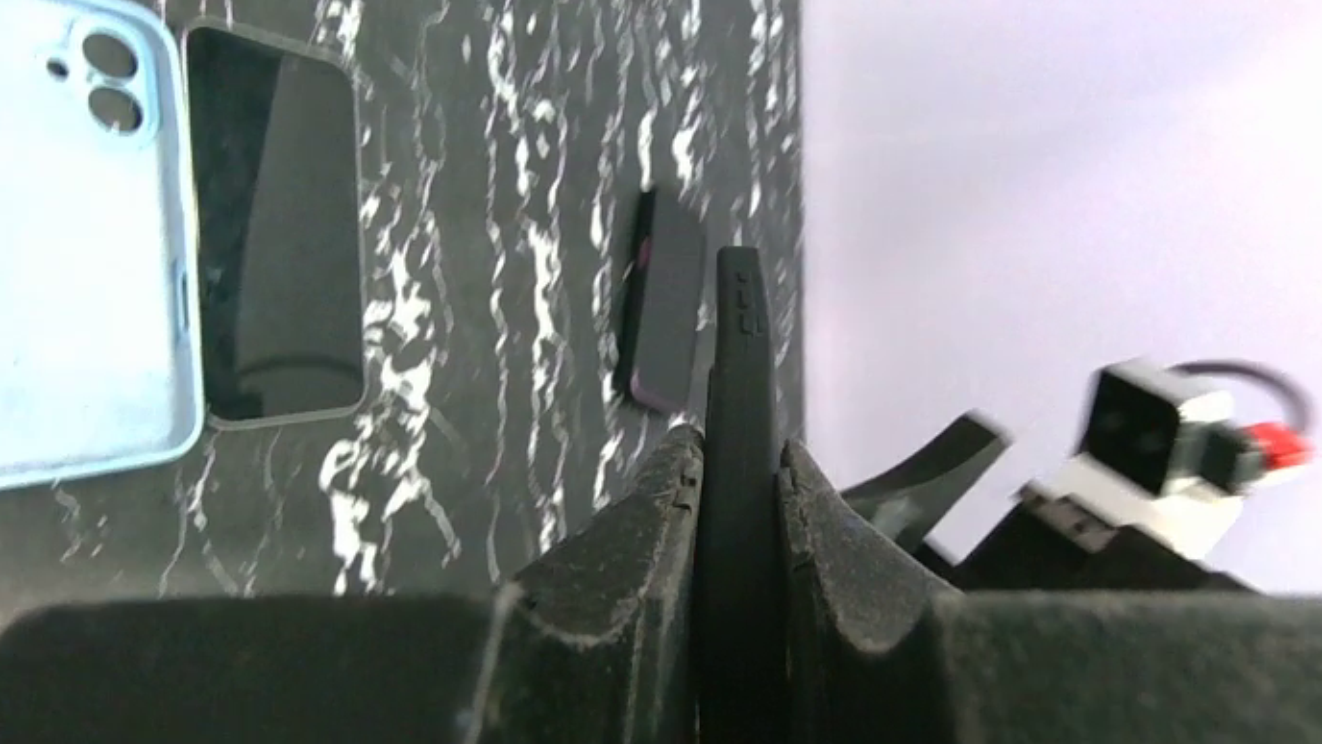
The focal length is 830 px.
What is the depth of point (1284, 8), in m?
0.697
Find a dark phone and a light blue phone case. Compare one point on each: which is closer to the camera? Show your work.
Dark phone: at (271, 97), depth ~ 31.7 cm
Light blue phone case: at (73, 200), depth ~ 25.8 cm
Comparison: 25.8 < 31.7
Answer: light blue phone case
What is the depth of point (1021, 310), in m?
0.786
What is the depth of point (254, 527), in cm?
31.3
